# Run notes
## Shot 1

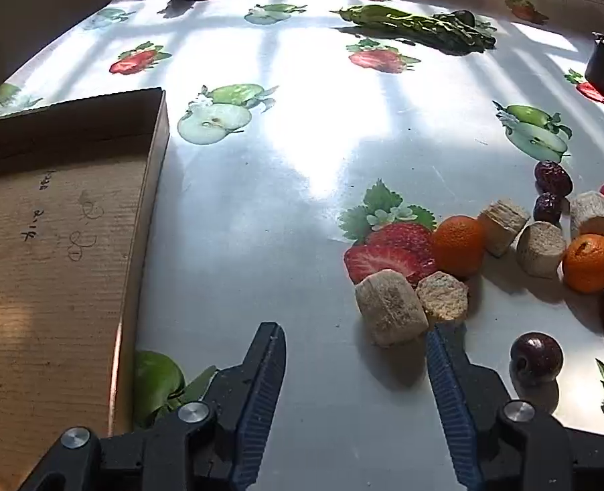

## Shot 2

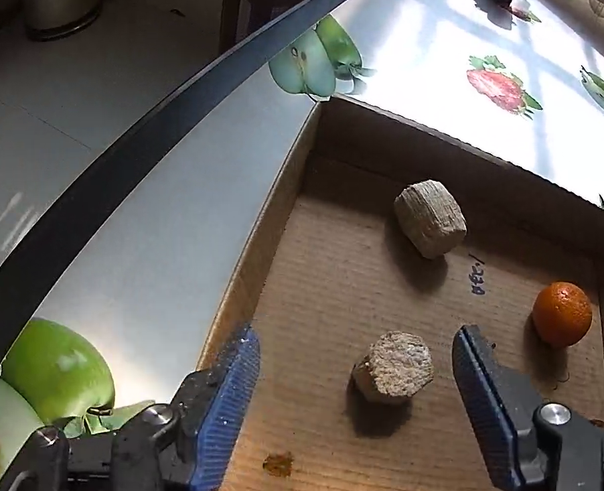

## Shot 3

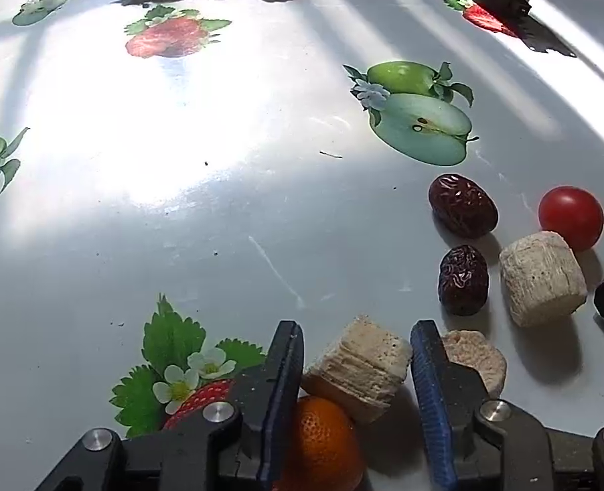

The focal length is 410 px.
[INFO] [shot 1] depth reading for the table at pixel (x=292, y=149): 11in.
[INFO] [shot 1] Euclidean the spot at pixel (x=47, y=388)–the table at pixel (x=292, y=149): 9in.
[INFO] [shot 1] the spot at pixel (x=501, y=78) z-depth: 14in.
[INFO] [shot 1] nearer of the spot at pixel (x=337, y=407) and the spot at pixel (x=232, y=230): The spot at pixel (x=337, y=407).
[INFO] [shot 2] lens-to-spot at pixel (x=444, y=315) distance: 7in.
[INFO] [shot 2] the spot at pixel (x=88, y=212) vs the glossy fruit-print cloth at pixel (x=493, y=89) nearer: The spot at pixel (x=88, y=212).
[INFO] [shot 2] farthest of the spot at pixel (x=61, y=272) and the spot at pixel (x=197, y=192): The spot at pixel (x=197, y=192).
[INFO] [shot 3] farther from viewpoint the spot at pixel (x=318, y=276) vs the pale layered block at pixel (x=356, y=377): The spot at pixel (x=318, y=276).
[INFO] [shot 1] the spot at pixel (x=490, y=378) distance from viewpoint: 3in.
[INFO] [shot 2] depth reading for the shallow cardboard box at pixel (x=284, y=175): 7in.
